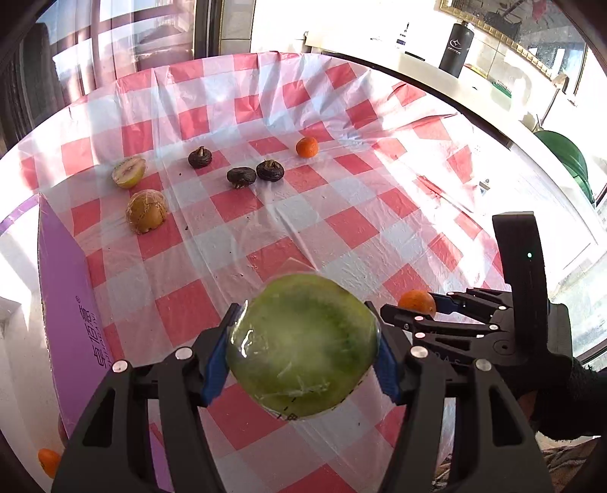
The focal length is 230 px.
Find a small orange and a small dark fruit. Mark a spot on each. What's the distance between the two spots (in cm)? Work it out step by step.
Small orange: at (416, 300), depth ≈ 19.2 cm
Small dark fruit: at (270, 170), depth ≈ 31.7 cm
Difference in the image plane ≈ 21.8 cm
Depth difference = 31.7 − 19.2 = 12.5 cm
Distance = √(difference in the image plane² + depth difference²) = √(21.8² + 12.5²) = 25.1 cm
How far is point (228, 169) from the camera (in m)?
0.338
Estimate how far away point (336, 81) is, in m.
0.397
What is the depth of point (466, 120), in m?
0.287
